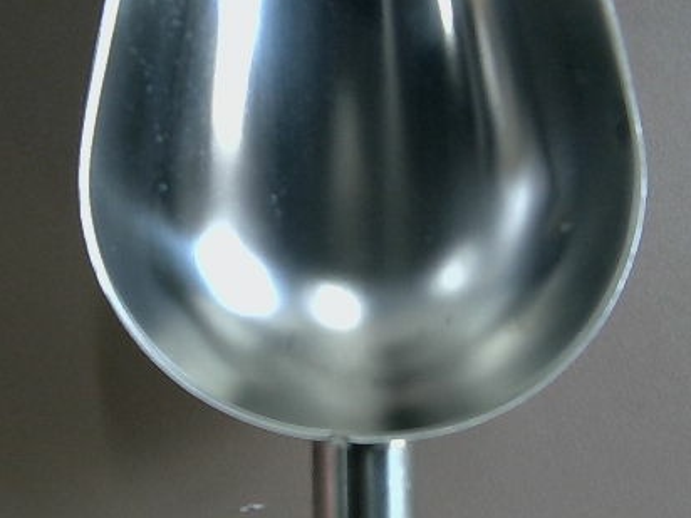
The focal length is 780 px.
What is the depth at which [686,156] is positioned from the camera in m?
0.194

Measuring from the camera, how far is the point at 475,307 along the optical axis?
0.473 feet

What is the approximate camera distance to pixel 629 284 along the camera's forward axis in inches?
7.58

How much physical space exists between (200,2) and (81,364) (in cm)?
8.7

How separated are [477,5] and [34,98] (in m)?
0.101

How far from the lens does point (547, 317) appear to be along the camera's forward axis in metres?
0.144

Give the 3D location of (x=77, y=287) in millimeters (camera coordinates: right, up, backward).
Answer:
(-63, -7, -179)

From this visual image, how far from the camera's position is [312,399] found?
0.128 m

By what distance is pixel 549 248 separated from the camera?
148 millimetres

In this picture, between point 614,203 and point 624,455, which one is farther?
point 624,455

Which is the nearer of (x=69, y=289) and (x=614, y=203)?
(x=614, y=203)

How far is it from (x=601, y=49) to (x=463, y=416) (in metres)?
0.077

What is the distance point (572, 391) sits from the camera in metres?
0.191

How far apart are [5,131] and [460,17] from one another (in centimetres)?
10.5

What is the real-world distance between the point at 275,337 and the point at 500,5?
0.077 meters

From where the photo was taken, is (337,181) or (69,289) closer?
(337,181)

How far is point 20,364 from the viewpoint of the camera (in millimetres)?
177

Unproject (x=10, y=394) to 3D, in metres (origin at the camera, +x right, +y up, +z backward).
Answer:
(-0.079, -0.032, -0.177)

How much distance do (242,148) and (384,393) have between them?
0.174 feet

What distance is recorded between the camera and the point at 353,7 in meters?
0.152

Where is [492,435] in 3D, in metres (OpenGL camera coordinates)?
(0.035, -0.043, -0.188)
